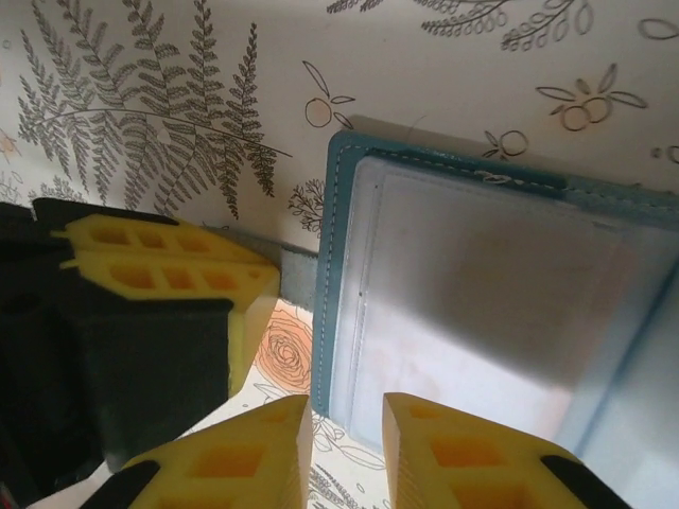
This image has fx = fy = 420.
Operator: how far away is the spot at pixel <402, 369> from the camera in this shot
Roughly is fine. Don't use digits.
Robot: Twelve centimetres
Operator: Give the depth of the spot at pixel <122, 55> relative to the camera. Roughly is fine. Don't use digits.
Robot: Fifteen centimetres
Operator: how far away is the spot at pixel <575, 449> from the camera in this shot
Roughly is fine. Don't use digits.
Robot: Ten centimetres
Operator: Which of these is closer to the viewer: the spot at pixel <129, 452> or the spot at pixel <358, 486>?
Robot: The spot at pixel <129, 452>
